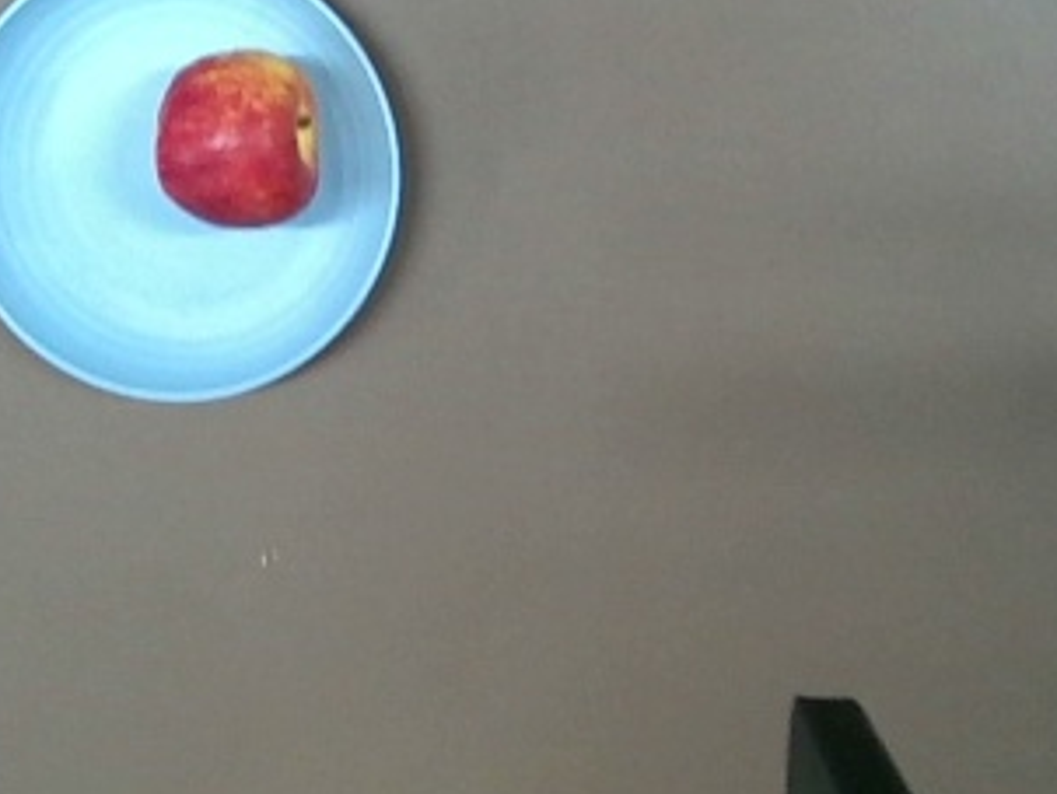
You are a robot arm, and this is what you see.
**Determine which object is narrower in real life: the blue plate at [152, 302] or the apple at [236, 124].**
the apple

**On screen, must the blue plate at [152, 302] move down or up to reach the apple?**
up

